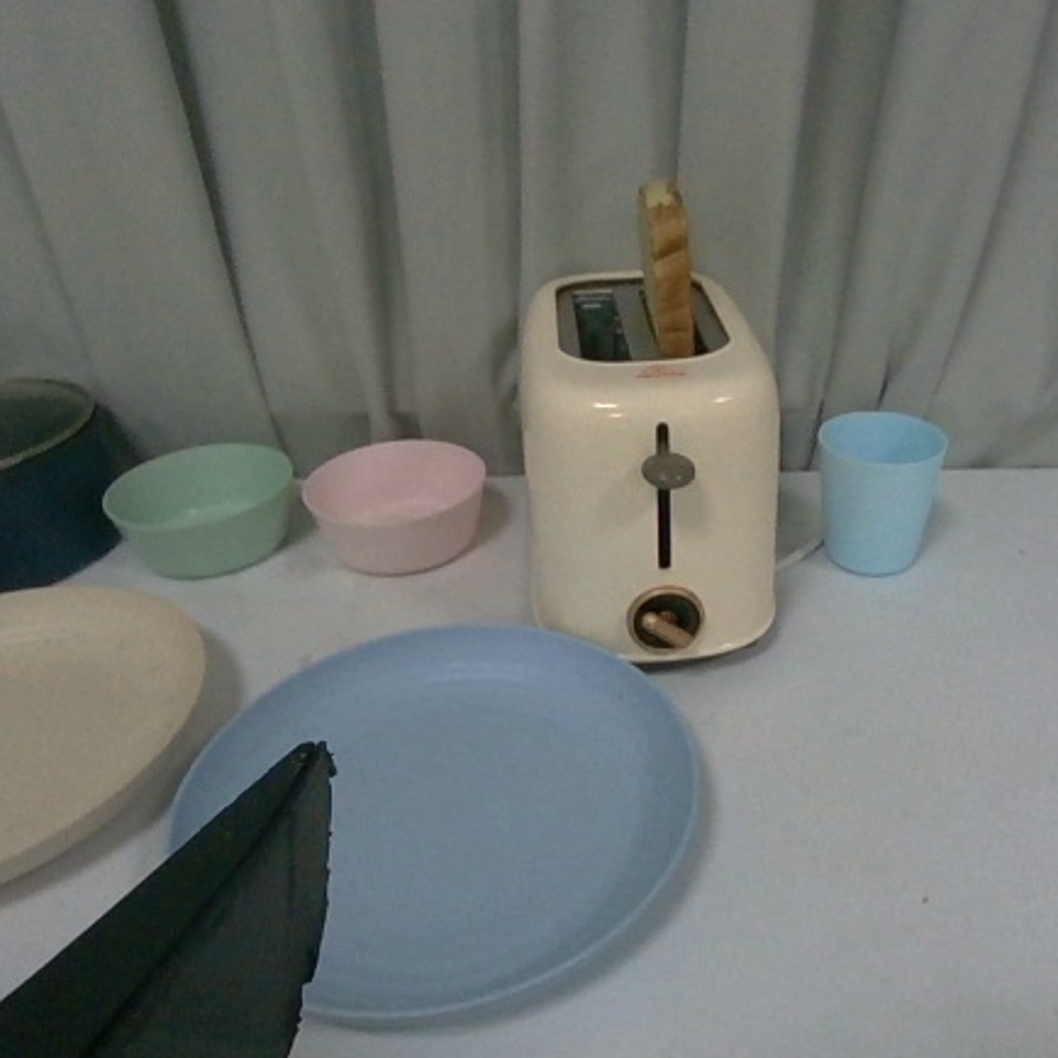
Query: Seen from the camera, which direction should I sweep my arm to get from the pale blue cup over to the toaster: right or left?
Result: left
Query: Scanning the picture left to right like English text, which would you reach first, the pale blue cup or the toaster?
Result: the toaster
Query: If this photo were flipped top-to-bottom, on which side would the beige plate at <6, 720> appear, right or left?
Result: left
